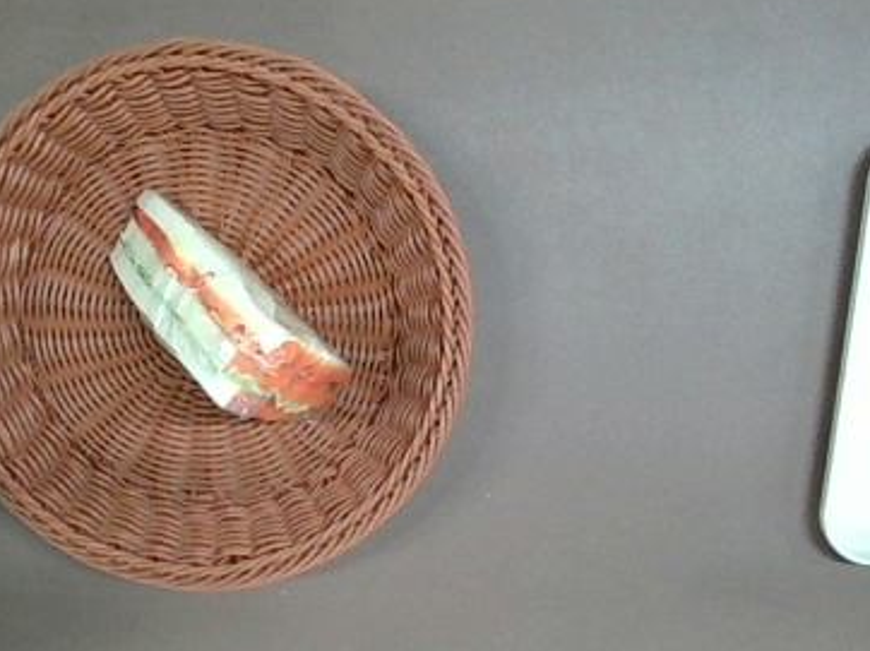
Give me the width of the sandwich, please. Tell me briefly.
The sandwich is approximately 5.7cm in width.

Depth of the sandwich from the viewer? Tell me briefly.
The sandwich lies at roughly 44.2cm from the camera.

What distance is the basket from the camera at? Tell me briefly.
In this image, the depth of the basket is roughly 53.5cm.

